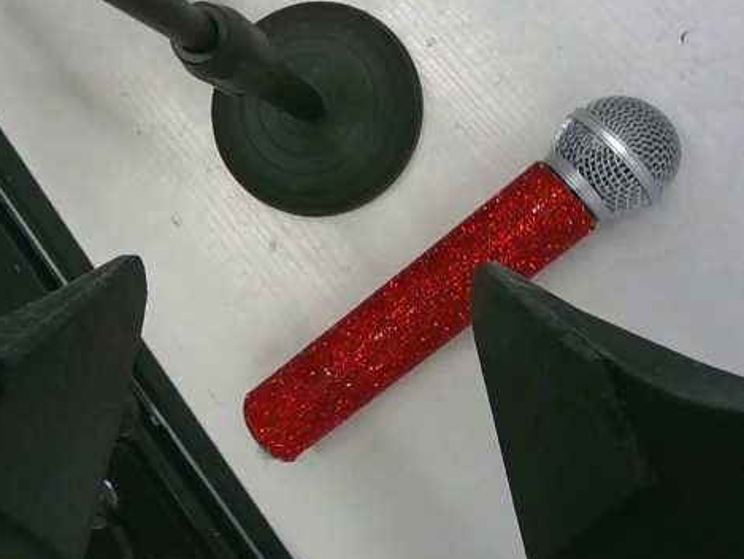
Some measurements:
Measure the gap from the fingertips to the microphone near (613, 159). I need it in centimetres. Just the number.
15.8
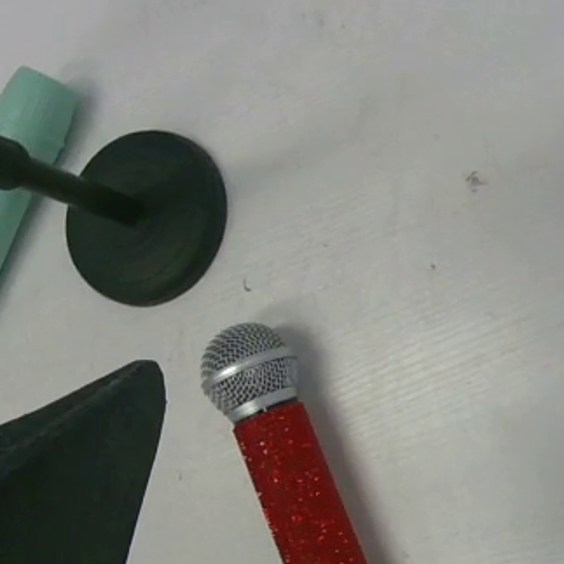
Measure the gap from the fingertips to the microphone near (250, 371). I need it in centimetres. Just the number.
20.3
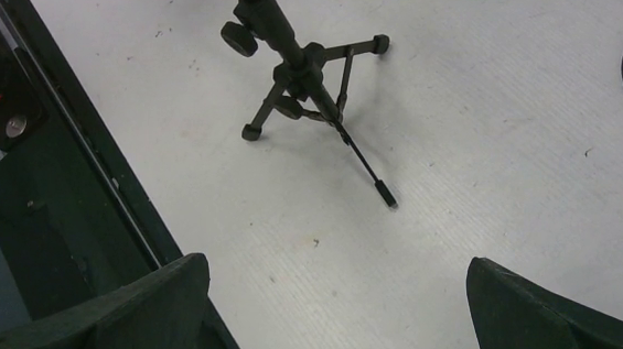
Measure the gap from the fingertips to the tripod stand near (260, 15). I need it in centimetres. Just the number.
16.5
